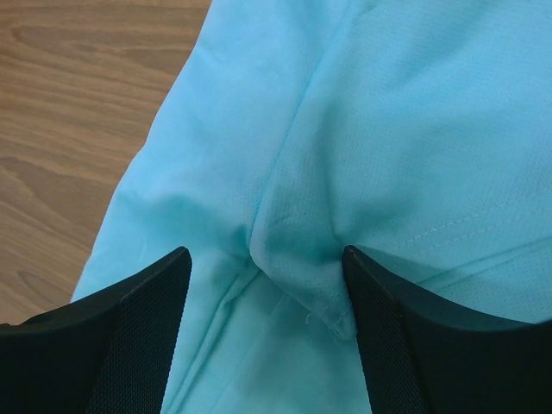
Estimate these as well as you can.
Out of the point at x=248, y=368 and the point at x=495, y=51, closest to the camera is the point at x=495, y=51.
The depth of the point at x=92, y=335 is 71 mm.
The estimated depth of the point at x=382, y=131 from the camera is 144 mm.
The scene depth at the point at x=422, y=251 is 139 mm.
The vector from the point at x=422, y=251 to the point at x=248, y=368 has a length of 102 mm.
From where the picture was taken, the point at x=390, y=78 is about 143 mm away.
In this image, the depth of the point at x=216, y=380 is roughly 176 mm.
